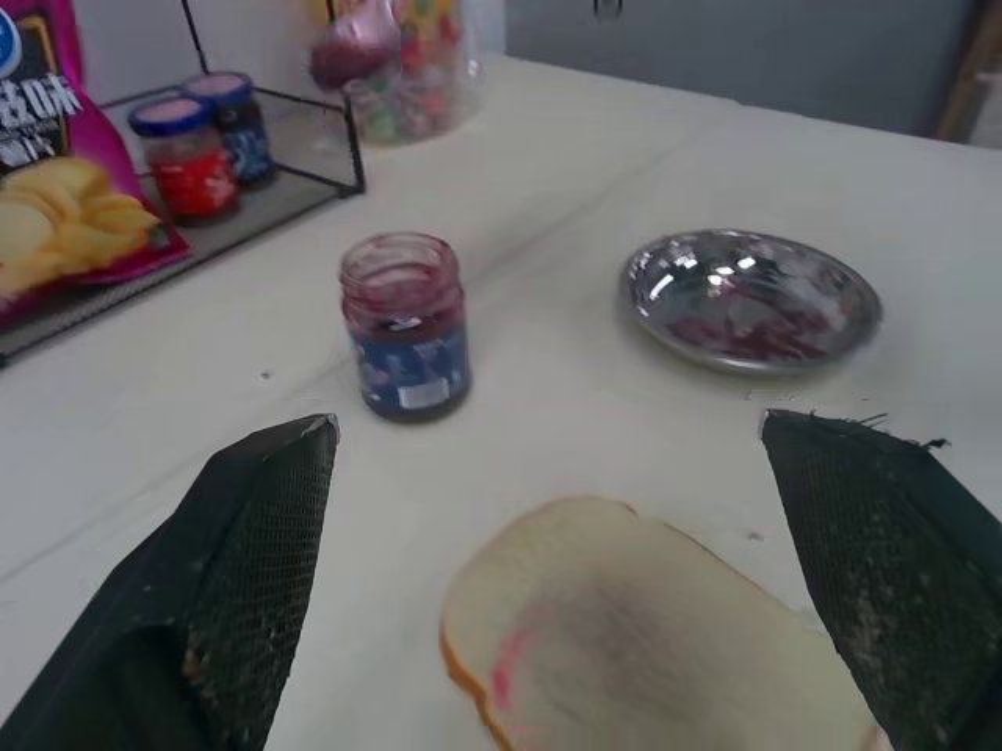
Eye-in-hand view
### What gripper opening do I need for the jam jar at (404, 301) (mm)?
52 mm.

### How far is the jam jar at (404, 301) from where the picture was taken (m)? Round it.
0.27 m.

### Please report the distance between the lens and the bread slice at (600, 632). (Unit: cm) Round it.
22 cm.

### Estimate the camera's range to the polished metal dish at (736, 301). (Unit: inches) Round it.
14 in.

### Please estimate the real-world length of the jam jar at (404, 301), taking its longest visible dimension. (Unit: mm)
90 mm.

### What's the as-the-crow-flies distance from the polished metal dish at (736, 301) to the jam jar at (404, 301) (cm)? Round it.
20 cm.

